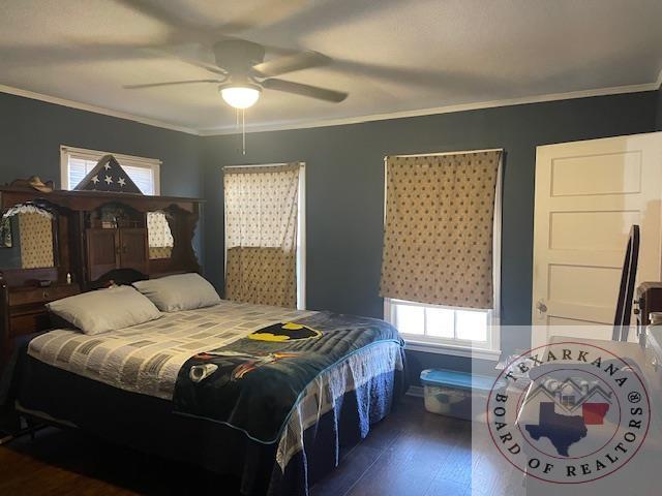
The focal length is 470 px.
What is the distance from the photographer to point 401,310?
4.25 m

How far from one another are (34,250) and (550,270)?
3.71 m

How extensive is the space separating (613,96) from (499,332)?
6.30 ft

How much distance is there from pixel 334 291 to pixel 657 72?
296 centimetres

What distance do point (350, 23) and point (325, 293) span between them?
2.78 meters

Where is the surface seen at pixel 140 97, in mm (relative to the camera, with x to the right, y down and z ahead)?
(-1482, -1169, 3643)

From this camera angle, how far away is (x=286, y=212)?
4.63m

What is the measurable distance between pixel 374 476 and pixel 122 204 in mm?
2907

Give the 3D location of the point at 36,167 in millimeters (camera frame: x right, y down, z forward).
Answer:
(-2243, -611, 3574)

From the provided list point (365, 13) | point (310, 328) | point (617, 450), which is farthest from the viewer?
point (310, 328)

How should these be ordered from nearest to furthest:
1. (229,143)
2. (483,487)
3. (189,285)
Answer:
(483,487) → (189,285) → (229,143)

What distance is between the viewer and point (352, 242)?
439 cm

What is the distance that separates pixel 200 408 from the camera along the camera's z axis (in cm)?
242

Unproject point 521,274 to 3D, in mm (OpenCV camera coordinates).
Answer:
(1499, 207, 3684)

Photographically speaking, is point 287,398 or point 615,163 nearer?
point 287,398

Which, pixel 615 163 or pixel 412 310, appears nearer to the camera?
pixel 615 163

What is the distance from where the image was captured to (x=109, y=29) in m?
2.31

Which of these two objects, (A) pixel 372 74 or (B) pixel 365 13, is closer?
(B) pixel 365 13

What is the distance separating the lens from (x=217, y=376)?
96.0 inches

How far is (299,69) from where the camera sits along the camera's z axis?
280 cm

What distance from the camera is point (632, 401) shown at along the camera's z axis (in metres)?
1.22

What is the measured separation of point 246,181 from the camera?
190 inches

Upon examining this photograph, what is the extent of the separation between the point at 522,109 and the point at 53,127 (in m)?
3.66
